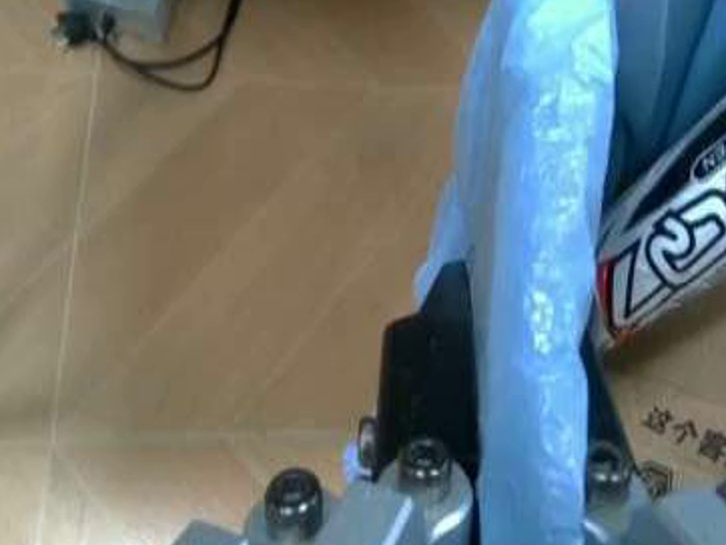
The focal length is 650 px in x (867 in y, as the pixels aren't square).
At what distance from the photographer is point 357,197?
3.027 feet

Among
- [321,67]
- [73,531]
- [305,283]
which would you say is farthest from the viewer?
[321,67]

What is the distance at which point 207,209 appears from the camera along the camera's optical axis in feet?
2.96

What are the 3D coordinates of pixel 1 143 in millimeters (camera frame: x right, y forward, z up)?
(-476, 916, 128)

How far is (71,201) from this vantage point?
89.5 cm

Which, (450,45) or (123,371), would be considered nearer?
(123,371)

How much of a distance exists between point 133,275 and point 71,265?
3.05 inches

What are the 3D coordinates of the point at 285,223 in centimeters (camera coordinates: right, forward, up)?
(-10.0, 90.3, 4.9)

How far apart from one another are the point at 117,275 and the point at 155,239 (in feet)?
0.19

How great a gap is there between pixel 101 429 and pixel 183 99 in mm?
366

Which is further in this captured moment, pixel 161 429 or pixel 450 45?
pixel 450 45

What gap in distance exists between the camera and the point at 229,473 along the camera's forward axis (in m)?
0.79

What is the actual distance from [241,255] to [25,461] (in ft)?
1.01

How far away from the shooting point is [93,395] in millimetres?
808

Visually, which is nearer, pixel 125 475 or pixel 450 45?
pixel 125 475

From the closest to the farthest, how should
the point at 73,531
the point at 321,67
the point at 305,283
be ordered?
1. the point at 73,531
2. the point at 305,283
3. the point at 321,67

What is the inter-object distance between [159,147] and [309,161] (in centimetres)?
20.5

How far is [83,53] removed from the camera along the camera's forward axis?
0.97 m

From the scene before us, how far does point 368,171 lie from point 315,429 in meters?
0.29

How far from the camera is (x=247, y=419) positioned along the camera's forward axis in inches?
31.88

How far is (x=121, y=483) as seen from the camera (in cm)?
77.6

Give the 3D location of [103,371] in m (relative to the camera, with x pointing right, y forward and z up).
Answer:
(-0.311, 0.819, -0.091)

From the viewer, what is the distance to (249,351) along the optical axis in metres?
0.84
